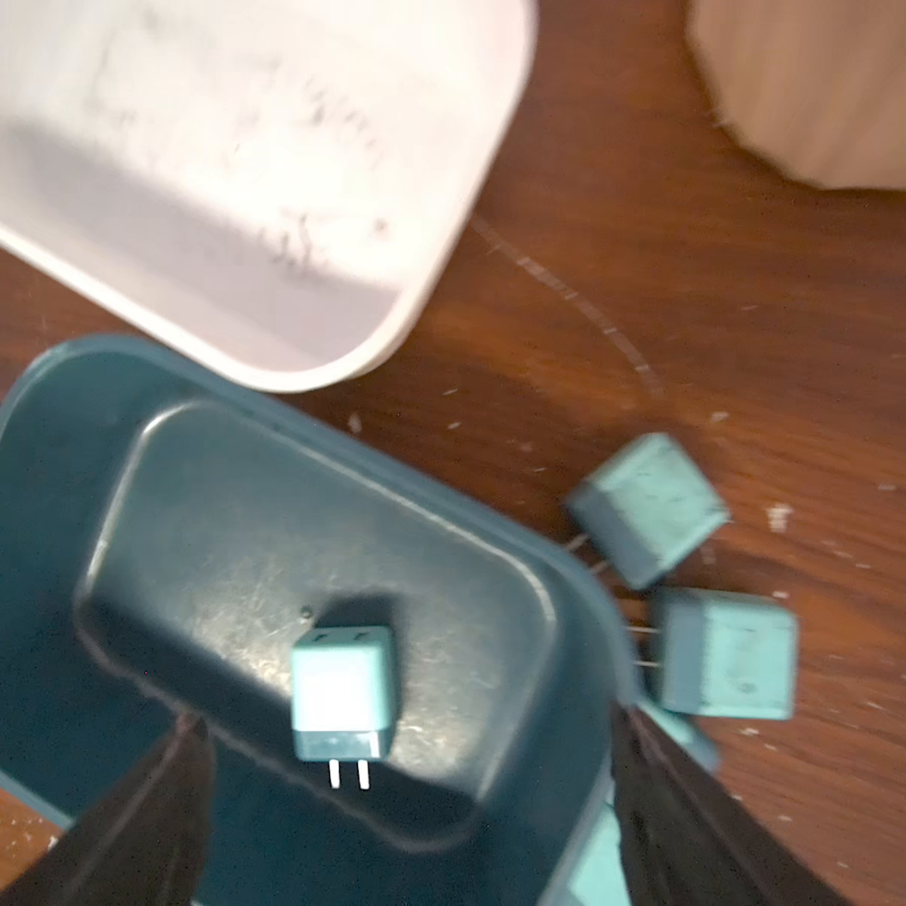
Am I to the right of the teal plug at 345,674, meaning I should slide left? Yes
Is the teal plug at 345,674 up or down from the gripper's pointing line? Down
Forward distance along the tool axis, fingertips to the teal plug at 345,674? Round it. 8 centimeters
